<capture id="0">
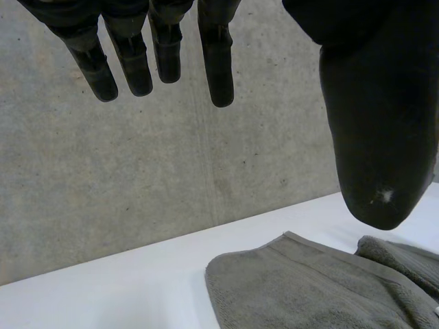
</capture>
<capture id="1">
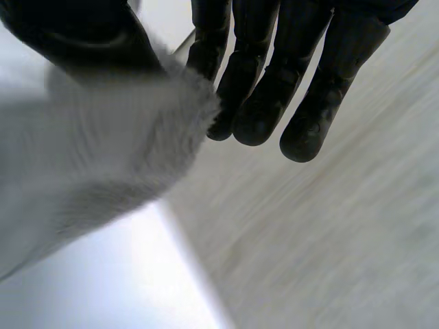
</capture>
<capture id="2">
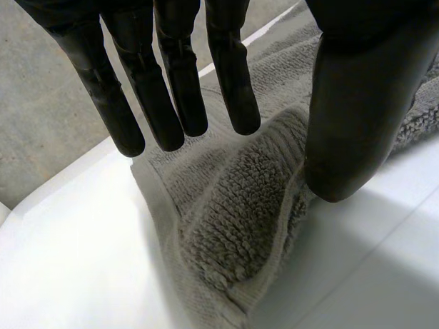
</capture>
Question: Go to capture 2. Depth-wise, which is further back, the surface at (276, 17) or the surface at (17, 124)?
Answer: the surface at (276, 17)

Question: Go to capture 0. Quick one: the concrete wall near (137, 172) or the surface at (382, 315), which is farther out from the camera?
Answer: the concrete wall near (137, 172)

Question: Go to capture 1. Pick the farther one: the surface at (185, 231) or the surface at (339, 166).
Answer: the surface at (185, 231)

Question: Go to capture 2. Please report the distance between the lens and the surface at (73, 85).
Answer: 51.7 centimetres

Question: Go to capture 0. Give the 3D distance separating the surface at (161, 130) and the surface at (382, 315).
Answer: 53.1 centimetres

